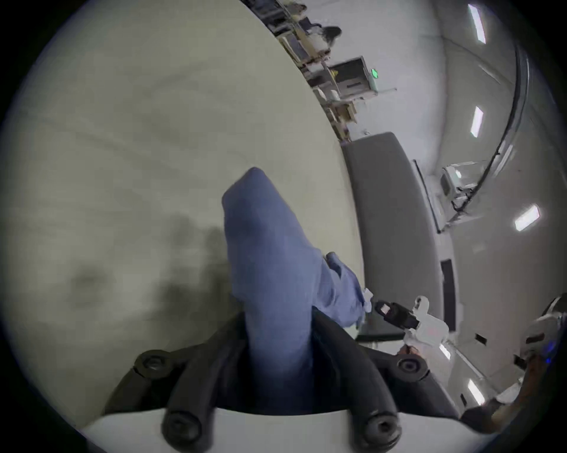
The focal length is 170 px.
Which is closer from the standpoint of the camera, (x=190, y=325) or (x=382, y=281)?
(x=190, y=325)

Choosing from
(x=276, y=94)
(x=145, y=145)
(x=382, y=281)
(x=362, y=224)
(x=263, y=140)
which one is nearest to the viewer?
(x=145, y=145)

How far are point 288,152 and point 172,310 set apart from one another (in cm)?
32.6

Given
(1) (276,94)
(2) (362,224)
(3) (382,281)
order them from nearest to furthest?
(1) (276,94)
(3) (382,281)
(2) (362,224)

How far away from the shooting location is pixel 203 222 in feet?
0.438

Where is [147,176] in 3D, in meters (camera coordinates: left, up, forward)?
(0.103, 0.039, 0.096)

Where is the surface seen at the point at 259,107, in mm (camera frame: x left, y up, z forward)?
(44, 221, 257)

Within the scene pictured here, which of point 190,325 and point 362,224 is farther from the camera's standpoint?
point 362,224

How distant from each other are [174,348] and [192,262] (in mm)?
67

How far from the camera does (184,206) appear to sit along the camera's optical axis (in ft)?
0.395

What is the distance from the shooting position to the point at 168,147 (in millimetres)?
113

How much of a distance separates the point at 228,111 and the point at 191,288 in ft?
0.714

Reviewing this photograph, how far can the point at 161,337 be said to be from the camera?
7.9cm

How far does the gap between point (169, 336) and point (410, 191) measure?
1290mm

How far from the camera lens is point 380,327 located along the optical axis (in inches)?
30.98

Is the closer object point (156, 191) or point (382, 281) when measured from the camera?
point (156, 191)

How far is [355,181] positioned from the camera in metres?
1.178

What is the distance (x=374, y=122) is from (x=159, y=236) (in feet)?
26.854

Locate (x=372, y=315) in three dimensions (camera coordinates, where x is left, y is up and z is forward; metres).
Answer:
(-0.540, -0.536, 0.839)

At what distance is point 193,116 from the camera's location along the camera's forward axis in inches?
5.38

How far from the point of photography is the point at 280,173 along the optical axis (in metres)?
0.276

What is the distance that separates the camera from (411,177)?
0.925 meters

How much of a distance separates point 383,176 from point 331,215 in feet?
2.871
